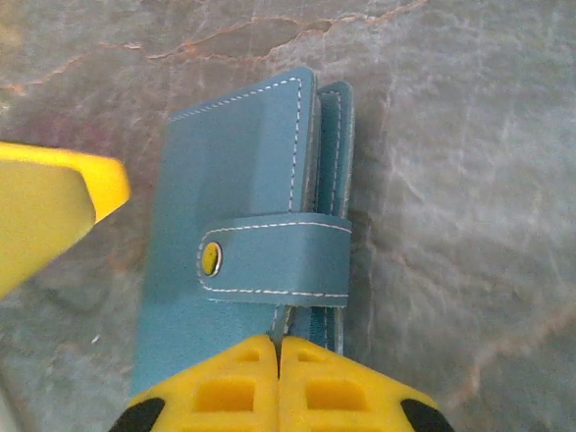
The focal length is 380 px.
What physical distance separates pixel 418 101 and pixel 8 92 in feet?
0.91

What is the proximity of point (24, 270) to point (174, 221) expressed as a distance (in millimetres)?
56

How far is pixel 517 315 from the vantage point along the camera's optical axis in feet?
0.30

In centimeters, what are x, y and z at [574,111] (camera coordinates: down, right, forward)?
(-2.6, 7.0, 9.4)

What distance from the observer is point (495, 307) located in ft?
0.31

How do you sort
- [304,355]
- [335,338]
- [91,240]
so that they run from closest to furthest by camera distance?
[304,355] → [335,338] → [91,240]

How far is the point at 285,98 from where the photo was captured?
0.10 m

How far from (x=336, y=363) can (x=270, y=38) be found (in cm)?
12.2

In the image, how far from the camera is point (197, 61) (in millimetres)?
165

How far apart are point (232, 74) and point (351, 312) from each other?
4.08 inches

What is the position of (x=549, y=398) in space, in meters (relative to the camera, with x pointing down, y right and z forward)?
(0.041, 0.058, 0.086)

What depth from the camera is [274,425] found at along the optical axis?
2.25 inches

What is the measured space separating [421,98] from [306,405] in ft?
0.30

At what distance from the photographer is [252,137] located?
4.21 inches

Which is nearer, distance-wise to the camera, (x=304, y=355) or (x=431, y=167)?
(x=304, y=355)

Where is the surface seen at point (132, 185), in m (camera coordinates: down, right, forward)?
(-0.014, -0.070, 0.172)

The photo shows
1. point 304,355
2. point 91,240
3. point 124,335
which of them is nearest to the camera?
point 304,355

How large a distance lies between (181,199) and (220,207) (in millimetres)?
21

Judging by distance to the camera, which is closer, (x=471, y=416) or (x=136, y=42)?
(x=471, y=416)

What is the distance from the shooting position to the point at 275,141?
0.10 meters

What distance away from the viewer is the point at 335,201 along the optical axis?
102 mm

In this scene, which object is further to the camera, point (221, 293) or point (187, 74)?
point (187, 74)

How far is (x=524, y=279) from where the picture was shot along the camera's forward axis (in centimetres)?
9.3
